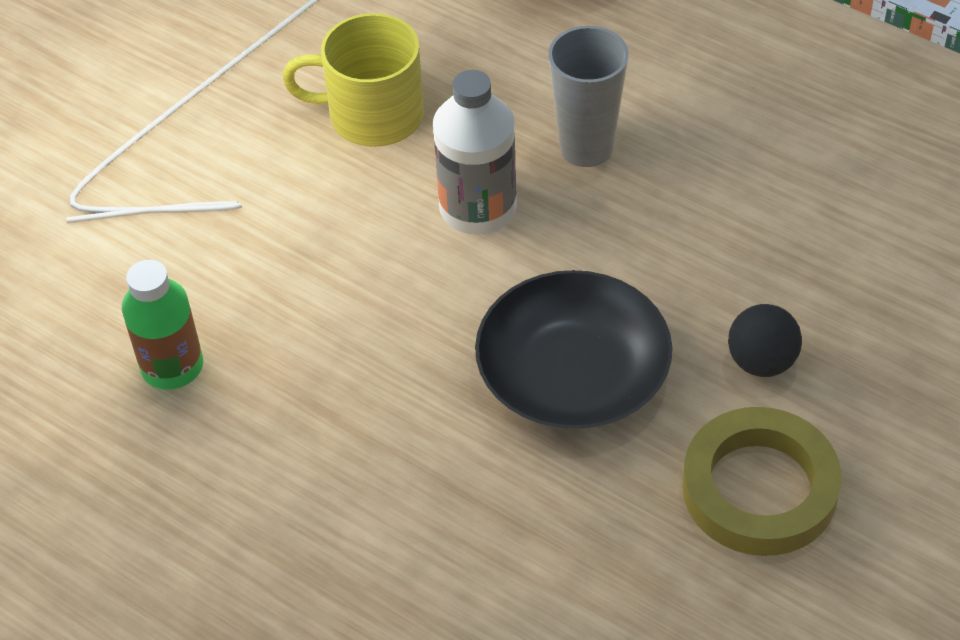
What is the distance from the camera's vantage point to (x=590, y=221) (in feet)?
4.979

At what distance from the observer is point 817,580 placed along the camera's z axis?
4.280 feet

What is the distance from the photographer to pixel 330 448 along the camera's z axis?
4.551 ft

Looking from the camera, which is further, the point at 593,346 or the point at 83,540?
the point at 593,346

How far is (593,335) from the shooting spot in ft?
4.724

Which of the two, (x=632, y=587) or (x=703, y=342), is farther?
(x=703, y=342)

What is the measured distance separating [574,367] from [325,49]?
1.185 ft

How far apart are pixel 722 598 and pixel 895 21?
61.9cm

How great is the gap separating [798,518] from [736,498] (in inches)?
2.24

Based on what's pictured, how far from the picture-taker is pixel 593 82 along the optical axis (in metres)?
1.460

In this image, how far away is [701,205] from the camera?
152.5 centimetres

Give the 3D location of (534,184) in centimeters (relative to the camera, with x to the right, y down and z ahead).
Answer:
(4.7, -11.6, 154.5)

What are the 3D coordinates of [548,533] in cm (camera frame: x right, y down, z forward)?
(5.1, 15.8, 133.5)

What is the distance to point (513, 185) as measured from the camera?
149.6cm

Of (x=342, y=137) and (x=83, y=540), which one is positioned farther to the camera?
(x=342, y=137)

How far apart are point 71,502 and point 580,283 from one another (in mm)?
432

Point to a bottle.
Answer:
(161, 327)

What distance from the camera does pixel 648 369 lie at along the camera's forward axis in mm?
1406
